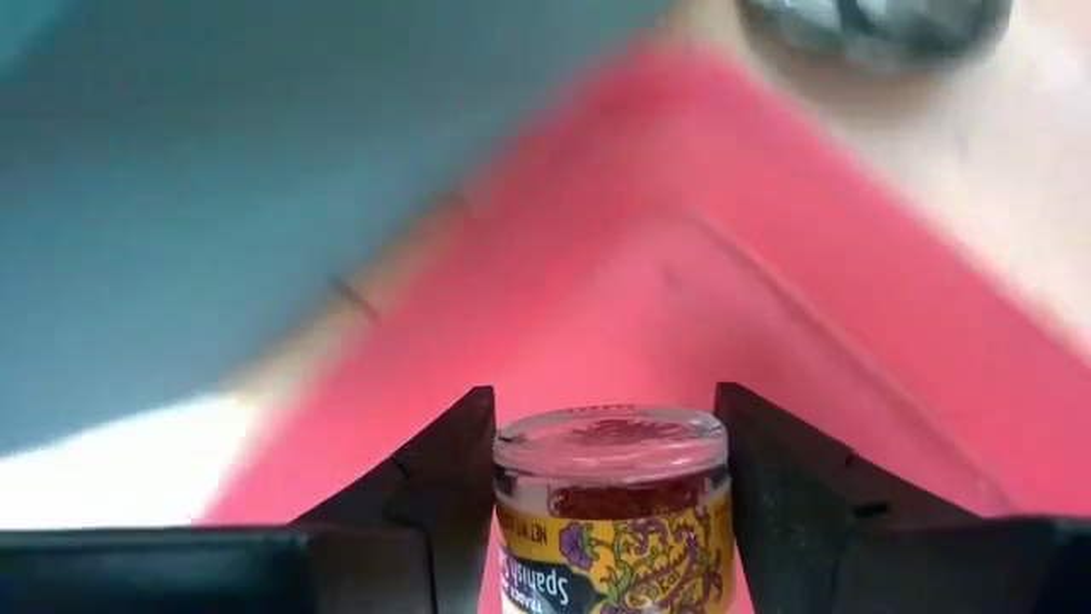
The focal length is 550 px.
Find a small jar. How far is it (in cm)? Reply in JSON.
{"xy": [611, 471], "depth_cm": 7.8}
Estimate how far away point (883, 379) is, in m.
0.131
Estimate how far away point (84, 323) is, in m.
0.190
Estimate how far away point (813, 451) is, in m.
0.076
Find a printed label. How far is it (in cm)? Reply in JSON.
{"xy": [645, 565], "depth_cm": 7.6}
